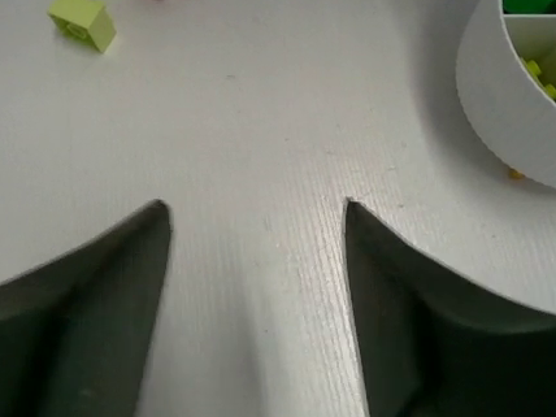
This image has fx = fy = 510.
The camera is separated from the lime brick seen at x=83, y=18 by 32.2 cm.
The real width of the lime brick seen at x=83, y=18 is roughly 4.2 cm.
